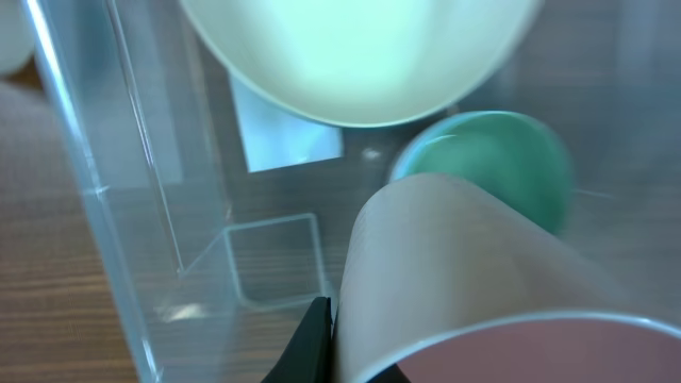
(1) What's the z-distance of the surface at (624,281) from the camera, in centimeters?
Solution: 33.6 cm
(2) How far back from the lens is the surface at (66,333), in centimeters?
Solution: 27.2 cm
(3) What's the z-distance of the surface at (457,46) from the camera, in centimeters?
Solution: 23.2 cm
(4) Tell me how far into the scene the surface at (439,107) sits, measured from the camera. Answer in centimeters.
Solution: 21.3 cm
